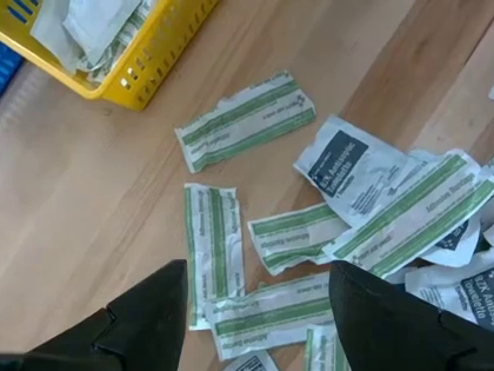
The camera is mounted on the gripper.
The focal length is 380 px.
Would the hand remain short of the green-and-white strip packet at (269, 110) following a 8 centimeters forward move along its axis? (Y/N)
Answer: Y.
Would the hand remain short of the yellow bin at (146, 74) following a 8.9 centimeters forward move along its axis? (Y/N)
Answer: Y.
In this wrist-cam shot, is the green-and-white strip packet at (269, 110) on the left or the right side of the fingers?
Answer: Right.
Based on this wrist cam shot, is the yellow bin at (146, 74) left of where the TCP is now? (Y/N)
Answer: Y.
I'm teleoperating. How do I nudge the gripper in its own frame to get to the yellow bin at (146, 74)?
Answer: Left by 5.8 centimeters, up by 5.7 centimeters, forward by 14.9 centimeters.
